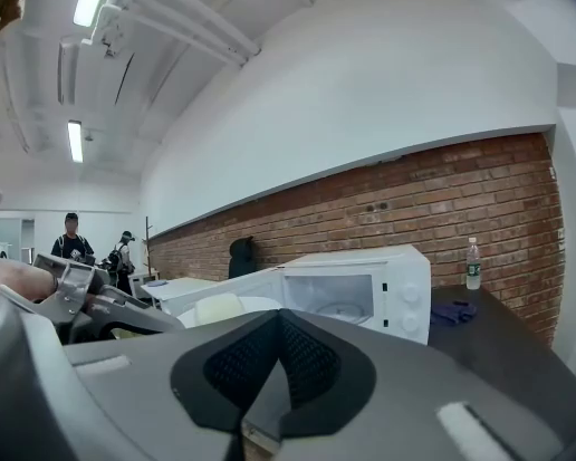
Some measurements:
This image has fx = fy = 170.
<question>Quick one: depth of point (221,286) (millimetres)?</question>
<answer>Point (221,286) is at a depth of 397 millimeters.</answer>
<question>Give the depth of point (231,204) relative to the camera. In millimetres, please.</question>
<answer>Judging by eye, point (231,204) is 1343 millimeters from the camera.</answer>
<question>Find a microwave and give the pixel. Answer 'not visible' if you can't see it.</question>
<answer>(355,281)</answer>
